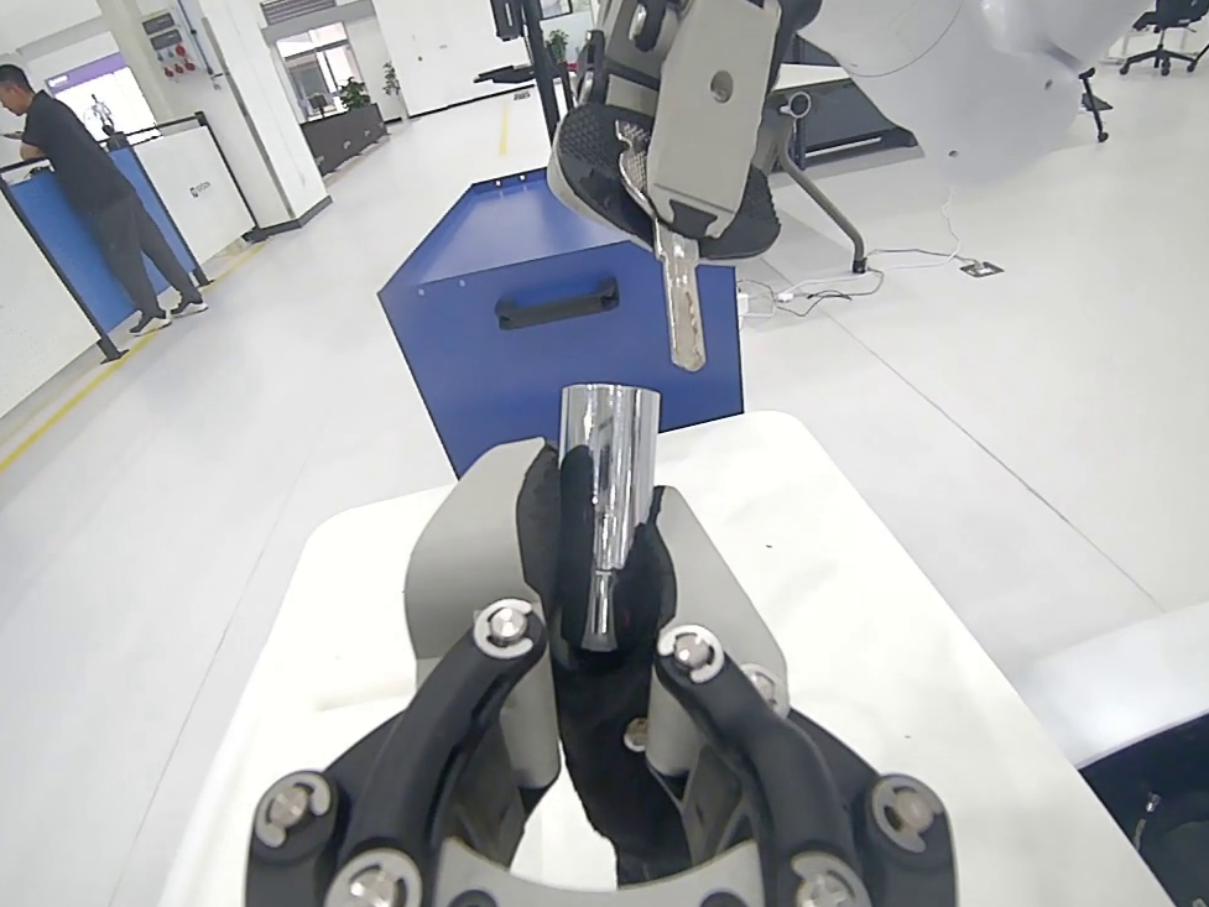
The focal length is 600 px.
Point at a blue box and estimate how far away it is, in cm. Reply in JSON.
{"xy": [517, 301], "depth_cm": 67.8}
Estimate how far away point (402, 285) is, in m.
0.683
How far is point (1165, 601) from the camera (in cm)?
107.2
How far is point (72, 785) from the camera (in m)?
1.201
